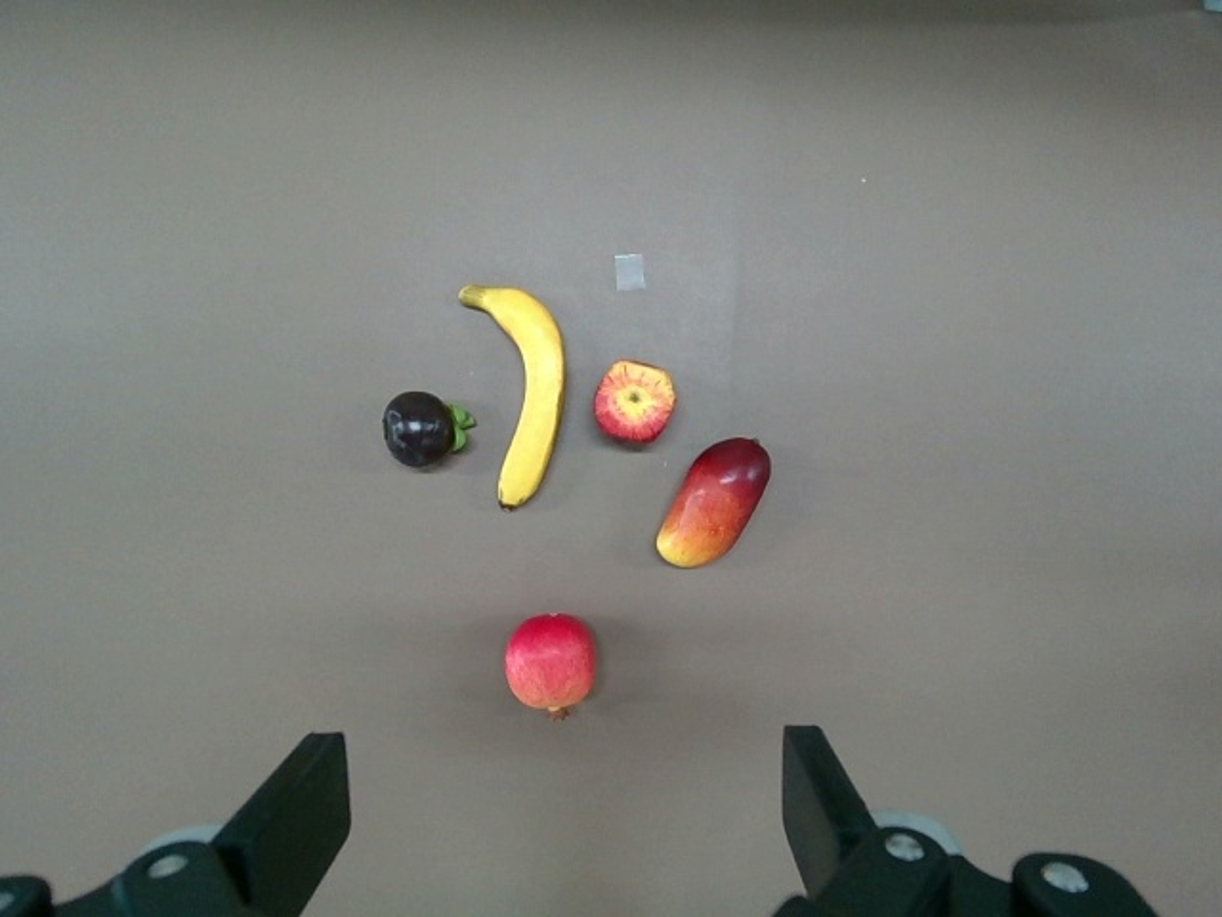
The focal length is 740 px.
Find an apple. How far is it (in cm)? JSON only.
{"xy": [636, 400], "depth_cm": 58.2}
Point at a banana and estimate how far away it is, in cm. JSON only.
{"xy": [535, 392], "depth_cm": 60.7}
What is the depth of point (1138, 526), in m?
0.648
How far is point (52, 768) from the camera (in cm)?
65.9
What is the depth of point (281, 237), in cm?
63.3
